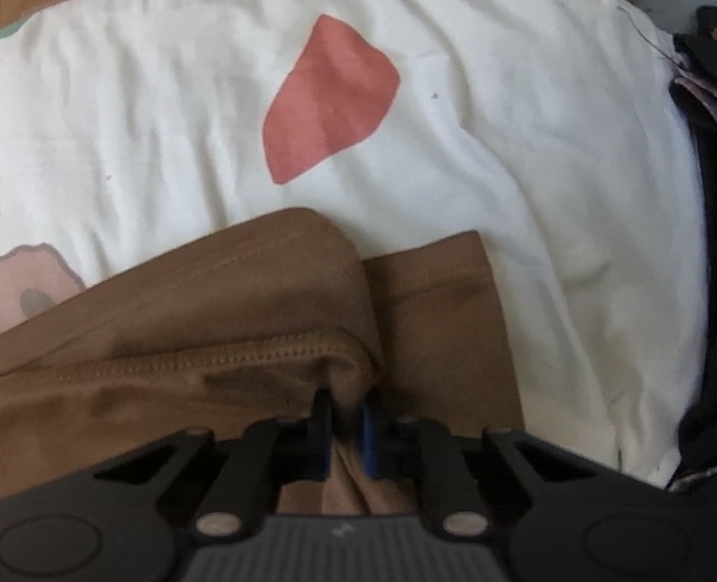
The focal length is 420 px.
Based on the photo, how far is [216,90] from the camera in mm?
164

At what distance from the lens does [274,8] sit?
0.535 ft

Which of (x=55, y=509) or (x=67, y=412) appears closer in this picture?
(x=55, y=509)

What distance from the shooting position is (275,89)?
0.166 meters

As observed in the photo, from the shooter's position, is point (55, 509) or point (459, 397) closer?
point (55, 509)

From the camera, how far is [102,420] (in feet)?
0.451

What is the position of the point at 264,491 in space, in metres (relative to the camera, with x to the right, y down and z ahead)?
(-0.017, 0.037, 0.070)

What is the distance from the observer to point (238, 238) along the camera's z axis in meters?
0.148

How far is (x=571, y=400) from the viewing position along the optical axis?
0.164 m

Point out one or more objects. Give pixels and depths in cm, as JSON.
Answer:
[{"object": "white printed bedsheet", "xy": [119, 128], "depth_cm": 16.0}, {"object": "brown garment", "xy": [165, 385], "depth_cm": 13.8}]

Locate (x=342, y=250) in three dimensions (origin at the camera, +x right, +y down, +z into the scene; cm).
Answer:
(-0.6, -1.4, 14.4)

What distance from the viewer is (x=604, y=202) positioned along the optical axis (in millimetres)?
173

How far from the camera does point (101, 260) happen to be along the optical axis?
16.2 centimetres

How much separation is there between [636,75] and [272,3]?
0.186 m

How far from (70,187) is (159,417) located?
0.373 feet

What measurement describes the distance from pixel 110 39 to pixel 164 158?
7.9 cm

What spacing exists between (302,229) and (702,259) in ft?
0.689
